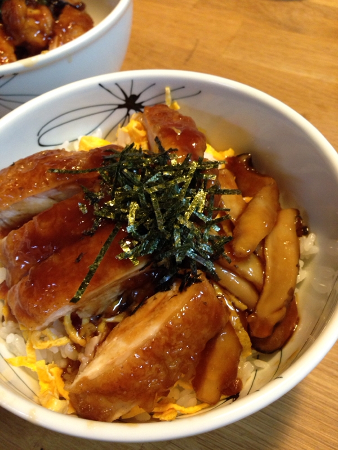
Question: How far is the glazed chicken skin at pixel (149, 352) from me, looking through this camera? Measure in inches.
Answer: 7.2

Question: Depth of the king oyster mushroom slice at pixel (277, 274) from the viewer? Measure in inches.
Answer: 8.4

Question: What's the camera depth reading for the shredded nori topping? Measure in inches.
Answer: 7.9

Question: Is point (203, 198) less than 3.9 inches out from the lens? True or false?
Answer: False

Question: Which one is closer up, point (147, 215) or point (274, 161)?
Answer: point (147, 215)

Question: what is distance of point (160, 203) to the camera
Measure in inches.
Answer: 8.1

